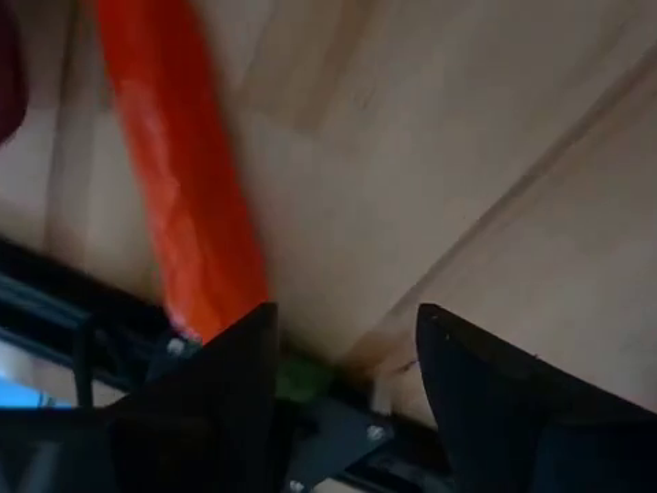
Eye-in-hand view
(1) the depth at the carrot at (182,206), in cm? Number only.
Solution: 14.3
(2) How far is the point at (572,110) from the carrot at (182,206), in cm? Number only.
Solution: 12.2
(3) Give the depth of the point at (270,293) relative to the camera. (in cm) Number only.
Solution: 21.0
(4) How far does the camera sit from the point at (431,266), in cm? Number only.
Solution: 18.0
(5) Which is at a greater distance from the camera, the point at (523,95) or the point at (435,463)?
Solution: point at (435,463)
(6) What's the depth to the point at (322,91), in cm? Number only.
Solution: 14.0
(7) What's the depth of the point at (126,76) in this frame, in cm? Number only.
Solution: 12.3
